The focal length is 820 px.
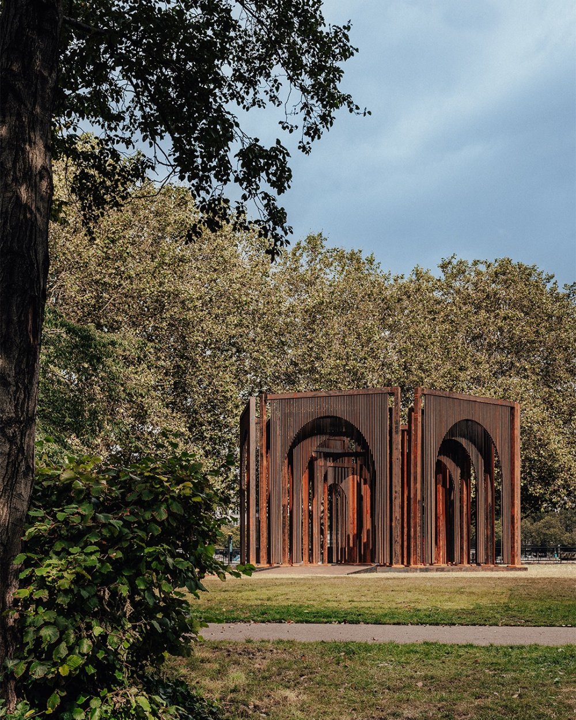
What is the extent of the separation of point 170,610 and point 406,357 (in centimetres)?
2817

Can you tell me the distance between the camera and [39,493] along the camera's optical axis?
5.40 meters

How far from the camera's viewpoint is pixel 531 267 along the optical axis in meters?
38.4

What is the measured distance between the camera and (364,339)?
32.7m

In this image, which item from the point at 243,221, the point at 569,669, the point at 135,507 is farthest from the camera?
the point at 243,221

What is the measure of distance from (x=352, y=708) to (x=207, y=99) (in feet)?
23.7

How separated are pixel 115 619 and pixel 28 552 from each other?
72 centimetres

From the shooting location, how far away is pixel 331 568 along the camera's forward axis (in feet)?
71.1

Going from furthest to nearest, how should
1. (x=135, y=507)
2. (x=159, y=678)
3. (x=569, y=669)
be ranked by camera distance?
(x=569, y=669)
(x=159, y=678)
(x=135, y=507)

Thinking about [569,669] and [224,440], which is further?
[224,440]

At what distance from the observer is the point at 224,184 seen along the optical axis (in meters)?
10.9

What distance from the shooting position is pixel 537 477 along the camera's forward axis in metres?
35.0

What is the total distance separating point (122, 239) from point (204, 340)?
4.58 meters

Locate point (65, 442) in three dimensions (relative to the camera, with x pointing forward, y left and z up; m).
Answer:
(19.55, 5.33, -1.97)

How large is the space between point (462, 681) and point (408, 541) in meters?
15.4

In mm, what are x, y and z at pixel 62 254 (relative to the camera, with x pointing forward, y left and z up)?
(26594, 7358, 3449)

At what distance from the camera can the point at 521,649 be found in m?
8.91

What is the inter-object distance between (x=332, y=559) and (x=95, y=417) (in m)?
14.5

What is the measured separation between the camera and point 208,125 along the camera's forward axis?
977 centimetres

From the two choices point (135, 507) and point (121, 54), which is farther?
point (121, 54)

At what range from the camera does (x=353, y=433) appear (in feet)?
76.9

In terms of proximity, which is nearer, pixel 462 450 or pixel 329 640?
pixel 329 640

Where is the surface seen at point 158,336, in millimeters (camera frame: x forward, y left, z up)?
(29719, 4715, 872)
